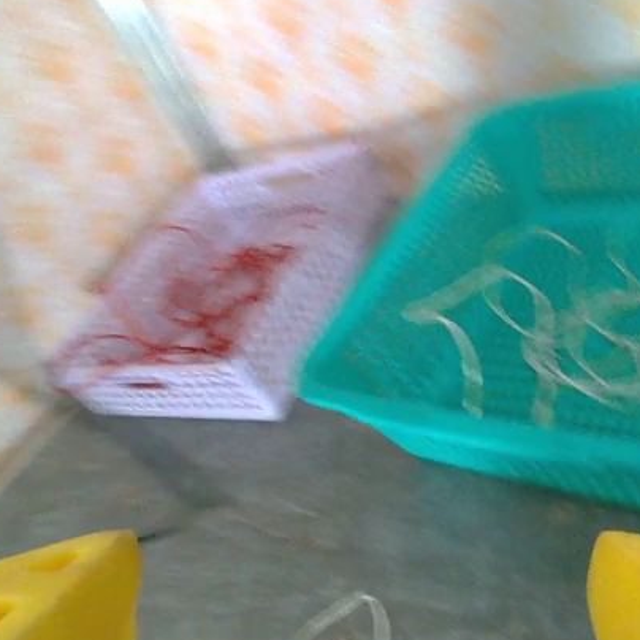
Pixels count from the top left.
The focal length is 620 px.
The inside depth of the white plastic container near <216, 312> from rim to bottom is 7.6 cm.
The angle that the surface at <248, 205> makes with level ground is 87 degrees.
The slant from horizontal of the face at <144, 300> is 83 degrees.
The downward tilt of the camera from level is 34 degrees.
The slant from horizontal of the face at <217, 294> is 2 degrees.
